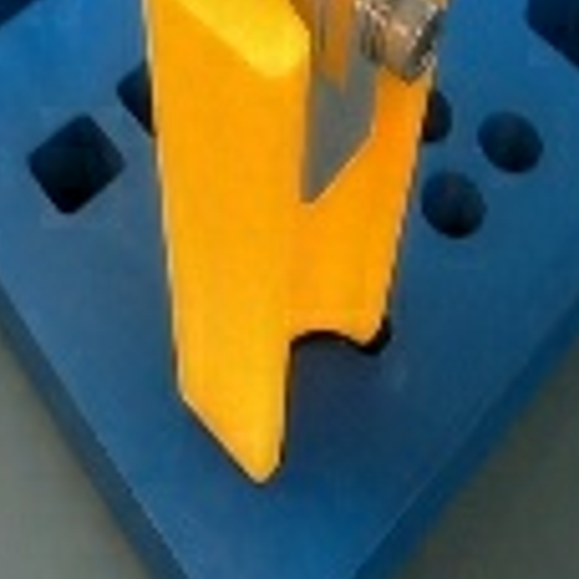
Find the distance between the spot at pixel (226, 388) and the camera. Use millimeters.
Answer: Around 171 mm.
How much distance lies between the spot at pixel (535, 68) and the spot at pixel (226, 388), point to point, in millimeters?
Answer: Estimated: 138 mm.
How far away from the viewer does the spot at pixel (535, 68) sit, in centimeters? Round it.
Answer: It's about 25 cm away.
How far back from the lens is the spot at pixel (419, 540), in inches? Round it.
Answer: The camera is 9 in from the spot at pixel (419, 540).
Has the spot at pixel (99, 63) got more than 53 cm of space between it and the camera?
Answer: Nope
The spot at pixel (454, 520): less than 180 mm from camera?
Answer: Nope
